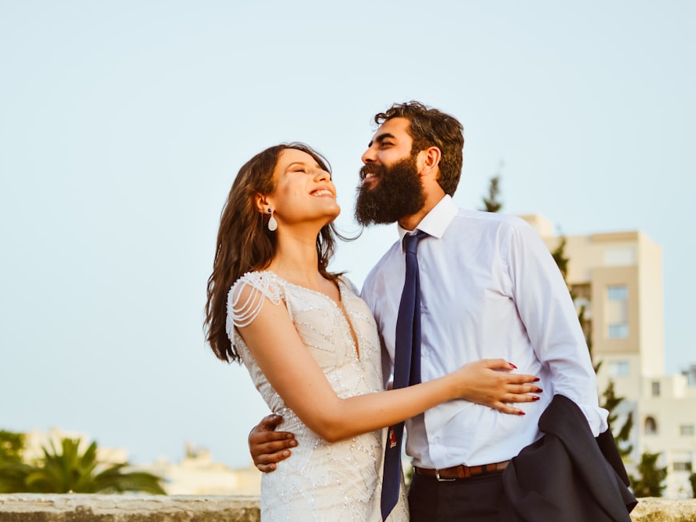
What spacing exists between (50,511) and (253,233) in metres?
1.73

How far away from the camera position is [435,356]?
11.1 ft

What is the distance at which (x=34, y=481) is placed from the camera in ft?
51.5

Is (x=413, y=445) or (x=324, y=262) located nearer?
(x=413, y=445)

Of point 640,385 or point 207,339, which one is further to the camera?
point 640,385

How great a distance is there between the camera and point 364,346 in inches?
140

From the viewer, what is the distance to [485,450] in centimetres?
318

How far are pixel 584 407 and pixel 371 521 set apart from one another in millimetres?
866

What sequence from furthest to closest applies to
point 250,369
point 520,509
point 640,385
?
point 640,385 > point 250,369 > point 520,509

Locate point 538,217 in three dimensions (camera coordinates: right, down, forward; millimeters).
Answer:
(13797, -3123, 67135)

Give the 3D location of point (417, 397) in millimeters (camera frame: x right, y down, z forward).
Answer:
(239, 467, 3175)

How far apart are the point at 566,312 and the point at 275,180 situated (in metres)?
1.29

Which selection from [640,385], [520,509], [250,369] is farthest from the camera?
[640,385]

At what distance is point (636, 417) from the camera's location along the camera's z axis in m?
60.3

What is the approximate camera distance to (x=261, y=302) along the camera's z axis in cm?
333

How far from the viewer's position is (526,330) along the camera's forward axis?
3355mm

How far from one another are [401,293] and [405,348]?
35 cm

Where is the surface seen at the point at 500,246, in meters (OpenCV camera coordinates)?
(0.55, -0.05, 3.38)

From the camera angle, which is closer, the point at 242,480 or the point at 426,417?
the point at 426,417

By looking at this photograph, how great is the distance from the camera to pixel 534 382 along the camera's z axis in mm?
3302

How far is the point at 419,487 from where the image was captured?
3.40 m

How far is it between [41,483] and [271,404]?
45.1ft

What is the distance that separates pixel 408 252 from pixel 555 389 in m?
0.77
